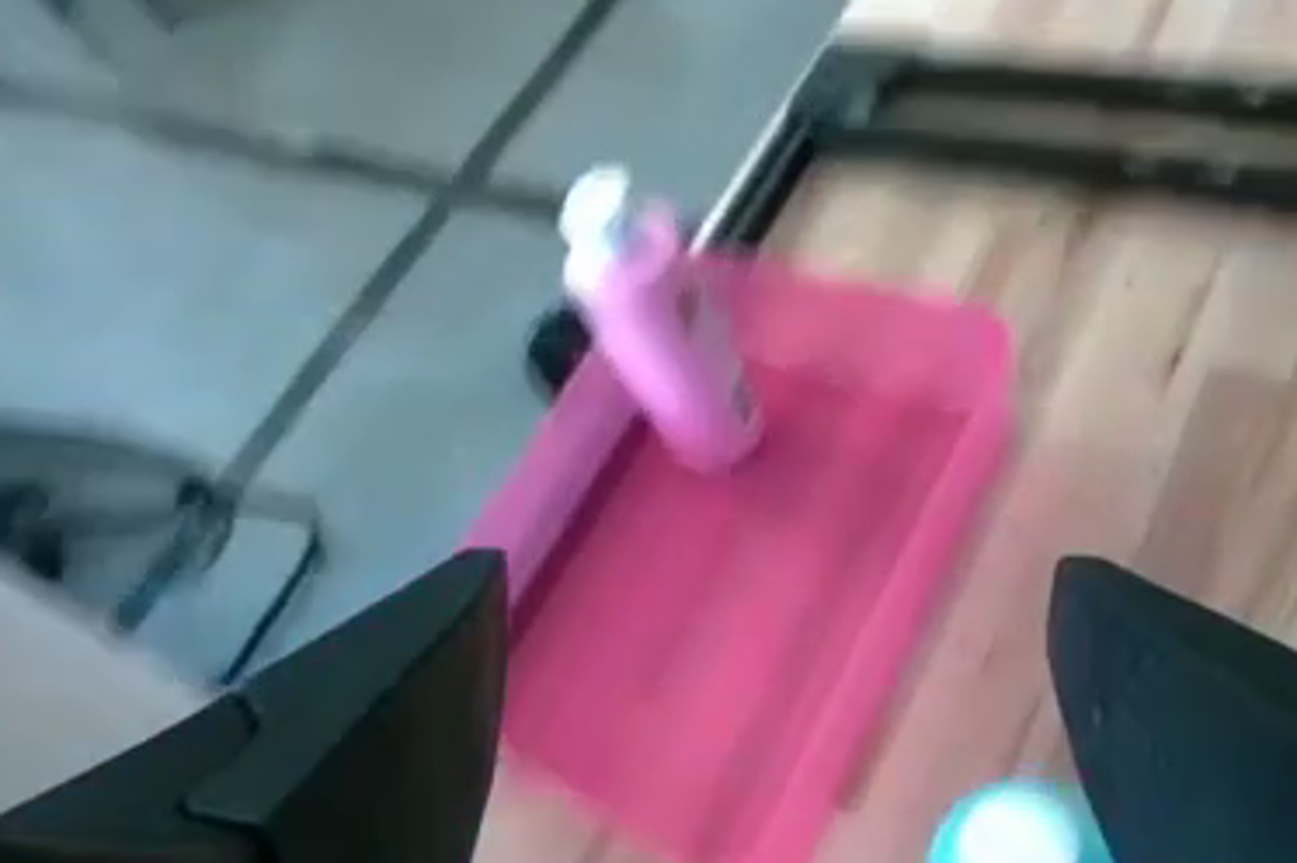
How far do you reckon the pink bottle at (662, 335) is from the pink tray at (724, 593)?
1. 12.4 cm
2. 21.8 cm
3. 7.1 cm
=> 1
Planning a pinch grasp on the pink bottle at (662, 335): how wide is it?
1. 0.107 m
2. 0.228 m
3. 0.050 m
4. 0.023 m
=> 3
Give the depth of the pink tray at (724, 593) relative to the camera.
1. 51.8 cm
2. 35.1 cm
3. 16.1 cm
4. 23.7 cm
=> 1
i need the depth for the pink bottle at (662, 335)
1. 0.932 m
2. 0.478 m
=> 2
